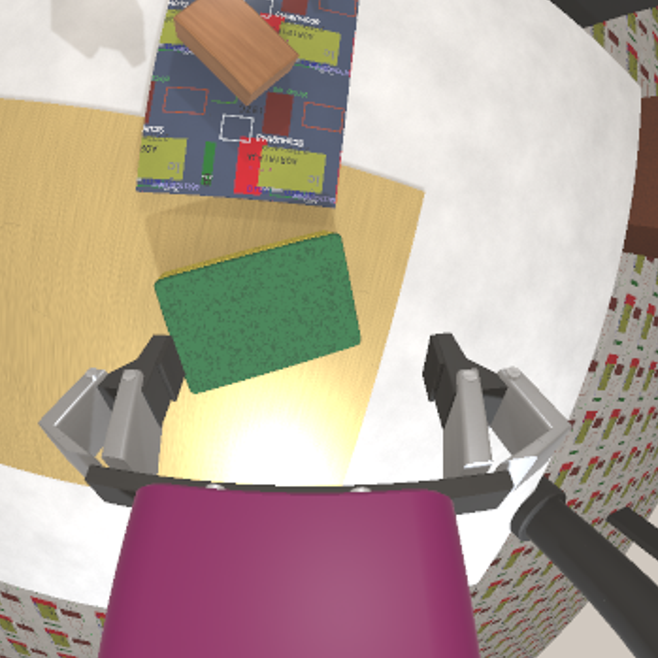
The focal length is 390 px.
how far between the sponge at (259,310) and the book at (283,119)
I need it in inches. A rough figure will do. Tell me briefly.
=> About 5 inches apart.
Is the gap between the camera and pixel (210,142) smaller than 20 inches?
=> Yes
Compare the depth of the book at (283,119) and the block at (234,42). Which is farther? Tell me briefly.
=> The book is the farther one.
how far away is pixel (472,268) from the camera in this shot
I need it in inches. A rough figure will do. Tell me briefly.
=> The camera is 12 inches from pixel (472,268).
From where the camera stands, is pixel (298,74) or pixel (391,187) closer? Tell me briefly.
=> Should be pixel (298,74).
